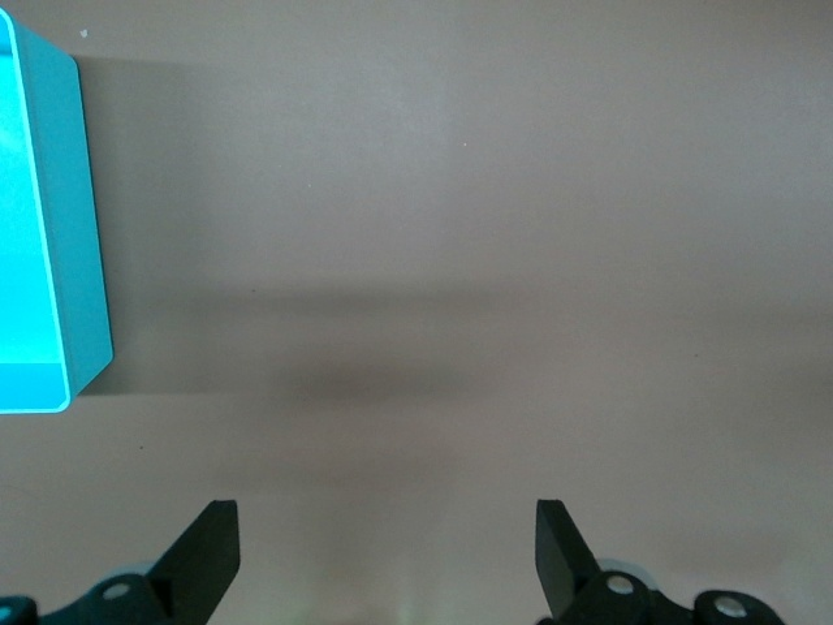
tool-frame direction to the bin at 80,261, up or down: up
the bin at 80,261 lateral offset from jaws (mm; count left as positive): +305
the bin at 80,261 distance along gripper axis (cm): 30.6
